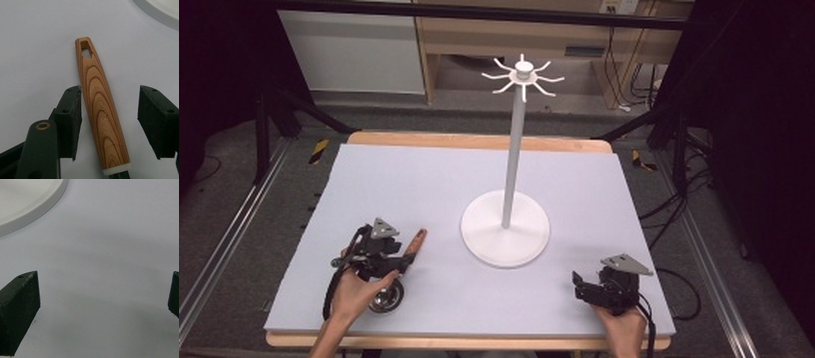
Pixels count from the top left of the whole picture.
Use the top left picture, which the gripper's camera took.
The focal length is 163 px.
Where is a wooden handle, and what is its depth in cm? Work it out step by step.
Location: (99, 108)
Edge pixels: (87, 109), (113, 102)
Apparent size = √((113 − 87)² + (109 − 102)²) = 27 px
Actual size ≈ 2.1 cm
Depth = focal length × actual size / apparent size = 163 × 2.1 / 27 = 12.7 cm
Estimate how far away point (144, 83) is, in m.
0.15
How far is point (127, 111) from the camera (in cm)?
14.0
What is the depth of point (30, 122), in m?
0.13
